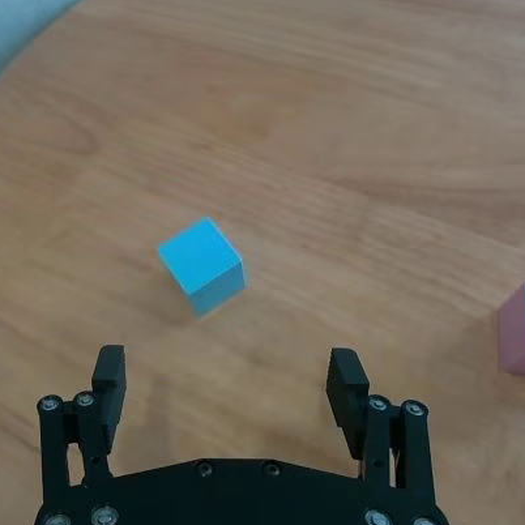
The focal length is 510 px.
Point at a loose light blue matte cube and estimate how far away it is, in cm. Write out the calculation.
Position in the image: (201, 264)
Opposite edges: (183, 230), (227, 298)
Apparent span = sqrt((227 - 183)^2 + (298 - 230)^2) = 81 px
Actual span: about 4.1 cm
Distance from the camera = focal length * actual span / apparent span = 510 * 4.1 / 81 = 25.8 cm
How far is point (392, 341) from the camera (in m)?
0.24
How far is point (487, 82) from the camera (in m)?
0.31
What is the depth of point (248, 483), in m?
0.11
